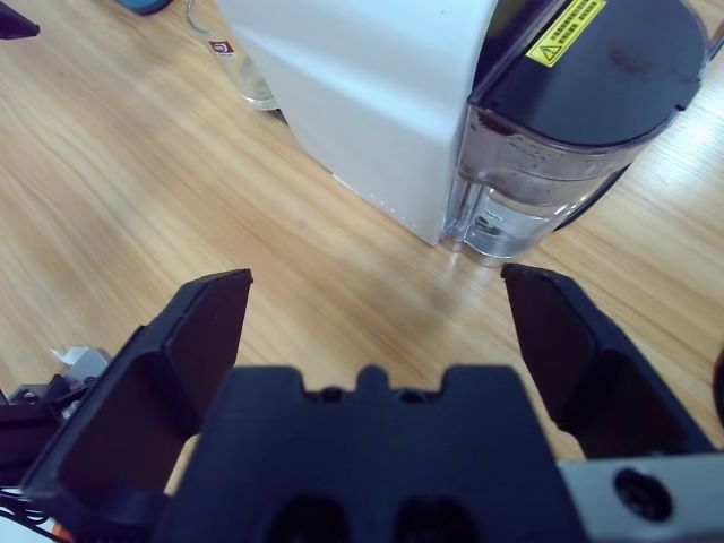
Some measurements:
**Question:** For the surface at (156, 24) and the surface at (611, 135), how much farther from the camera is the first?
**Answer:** 29.1 cm

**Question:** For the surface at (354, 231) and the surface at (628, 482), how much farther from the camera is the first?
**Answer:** 26.6 cm

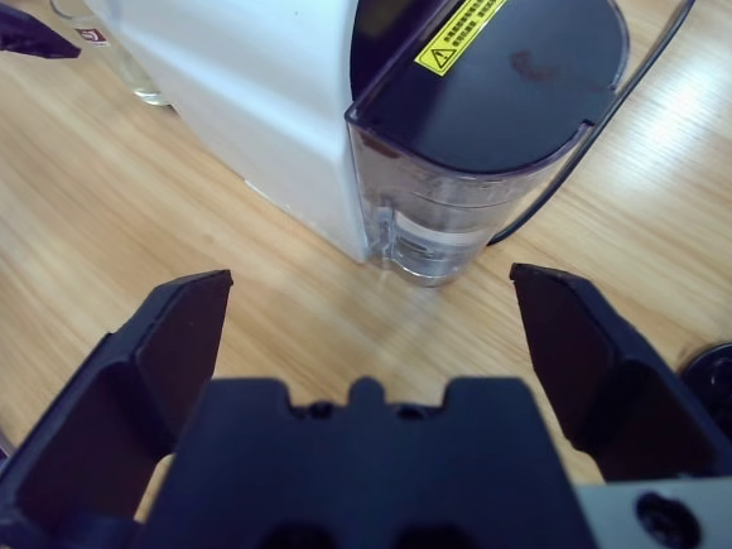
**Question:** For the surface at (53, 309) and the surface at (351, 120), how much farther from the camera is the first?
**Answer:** 16.4 cm

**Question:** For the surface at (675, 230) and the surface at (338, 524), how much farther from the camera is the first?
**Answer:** 24.4 cm

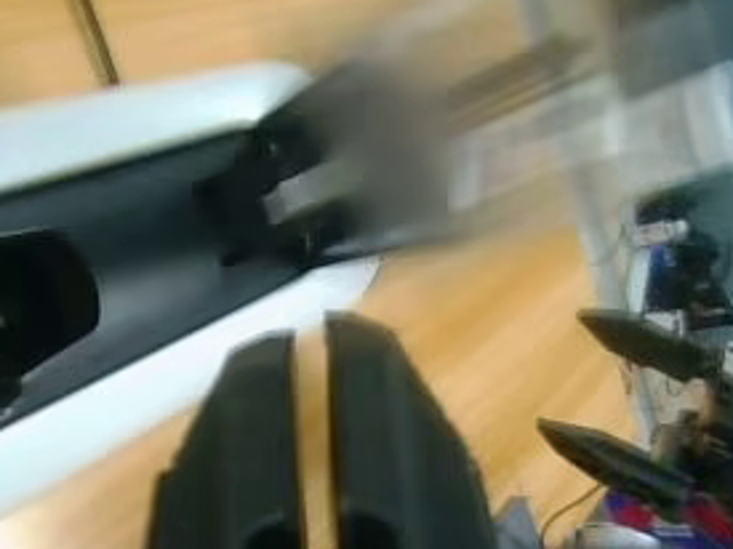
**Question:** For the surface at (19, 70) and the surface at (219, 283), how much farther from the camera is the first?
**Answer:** 20.4 cm

